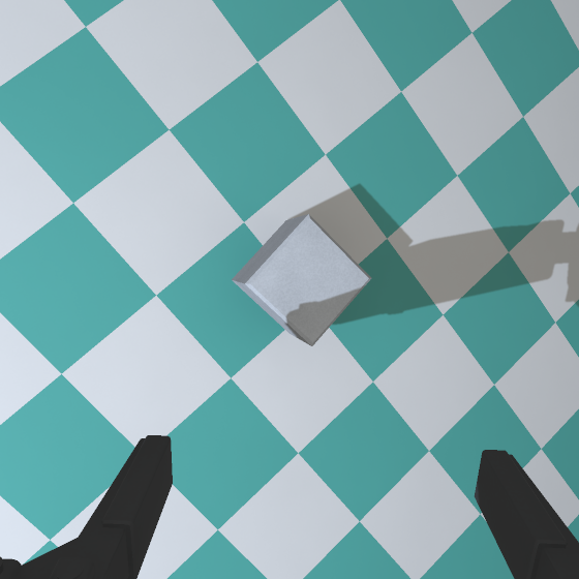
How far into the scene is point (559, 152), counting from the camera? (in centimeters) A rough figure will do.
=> Estimated at 26 cm.
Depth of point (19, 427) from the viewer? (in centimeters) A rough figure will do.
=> Roughly 20 cm from the viewpoint.
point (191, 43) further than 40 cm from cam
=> no
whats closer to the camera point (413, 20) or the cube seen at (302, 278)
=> The cube seen at (302, 278) is nearer the lens.
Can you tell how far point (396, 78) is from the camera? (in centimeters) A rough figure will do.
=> I'd estimate 23 cm.
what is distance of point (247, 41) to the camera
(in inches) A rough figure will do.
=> Close to 8 in.
